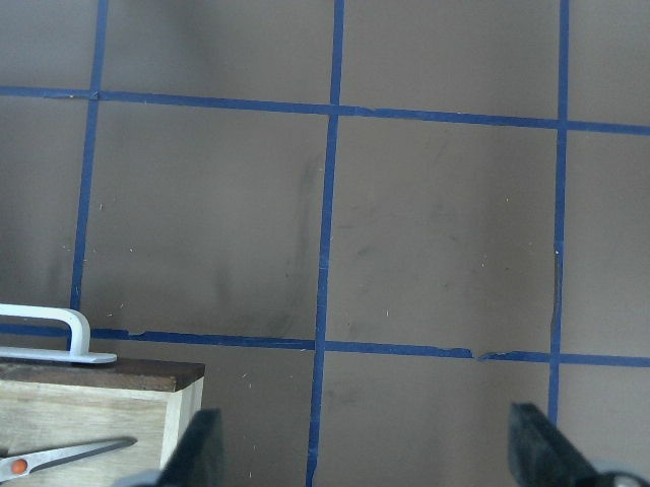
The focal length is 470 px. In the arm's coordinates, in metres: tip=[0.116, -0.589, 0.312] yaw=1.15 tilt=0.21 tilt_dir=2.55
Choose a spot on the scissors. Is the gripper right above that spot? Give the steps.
Scissors: pixel (14, 467)
Going straight down, the gripper lands at: (331, 334)
Gap right in the image ≈ -0.234 m
Gap up in the image ≈ -0.080 m
Image right, in the arm's axes = (cos(yaw), sin(yaw)) = (cos(1.15), sin(1.15)) = (0.408, 0.913)
Image up, in the arm's axes = (-sin(yaw), cos(yaw)) = (-0.913, 0.408)
Move = gap right × image right + gap up × image up = -0.234 × (0.408, 0.913) + (-0.080) × (-0.913, 0.408) = (-0.022, -0.246) m
Goal = tip + move = (0.116, -0.589) + (-0.022, -0.246) = (0.094, -0.835) m
Distance to move = √((-0.022)² + (-0.246)²) = 0.247 m
Lined up (within 0.02 m)? 0.247 ≥ 0.02, so no
